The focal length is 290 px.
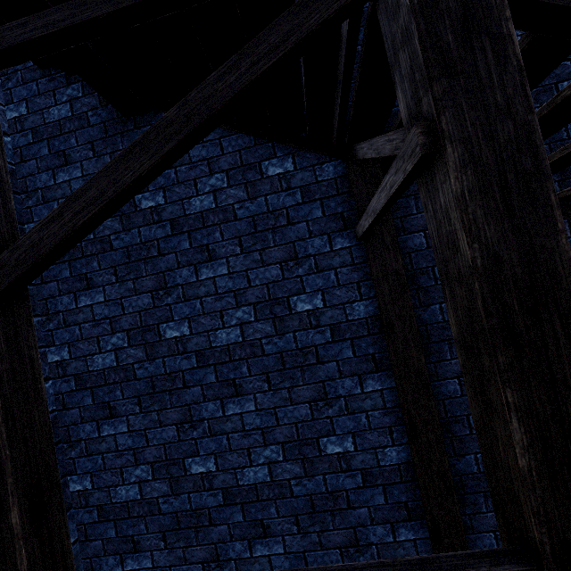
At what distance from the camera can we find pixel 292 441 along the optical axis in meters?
3.01

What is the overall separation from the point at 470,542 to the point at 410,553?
0.58 meters

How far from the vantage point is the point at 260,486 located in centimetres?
304

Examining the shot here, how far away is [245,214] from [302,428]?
92.9 inches

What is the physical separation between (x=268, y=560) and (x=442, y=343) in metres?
2.90

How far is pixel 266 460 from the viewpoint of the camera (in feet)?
9.96

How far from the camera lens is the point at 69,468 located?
130 inches

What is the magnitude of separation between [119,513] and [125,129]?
4371mm

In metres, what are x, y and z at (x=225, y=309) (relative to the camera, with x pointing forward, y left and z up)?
(3.12, 0.66, -0.26)

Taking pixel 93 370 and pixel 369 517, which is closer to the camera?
pixel 369 517

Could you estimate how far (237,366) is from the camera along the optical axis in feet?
10.1

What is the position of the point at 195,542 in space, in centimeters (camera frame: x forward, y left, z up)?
(311, 98, -280)

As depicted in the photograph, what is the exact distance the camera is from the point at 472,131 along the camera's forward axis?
40.4 inches

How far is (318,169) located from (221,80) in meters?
1.99

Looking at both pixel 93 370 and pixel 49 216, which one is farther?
pixel 93 370

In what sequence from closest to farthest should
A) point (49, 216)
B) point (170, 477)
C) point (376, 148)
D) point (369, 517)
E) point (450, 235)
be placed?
point (450, 235)
point (49, 216)
point (376, 148)
point (369, 517)
point (170, 477)

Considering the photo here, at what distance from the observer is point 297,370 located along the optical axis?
9.89 feet

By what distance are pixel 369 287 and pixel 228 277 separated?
59.2 inches

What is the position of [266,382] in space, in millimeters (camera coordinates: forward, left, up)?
(3053, 205, -1035)

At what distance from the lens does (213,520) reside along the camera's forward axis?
3088 mm

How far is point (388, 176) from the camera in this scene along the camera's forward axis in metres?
1.51

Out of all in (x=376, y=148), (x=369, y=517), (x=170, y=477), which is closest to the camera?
(x=376, y=148)

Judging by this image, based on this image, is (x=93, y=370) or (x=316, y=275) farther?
(x=93, y=370)
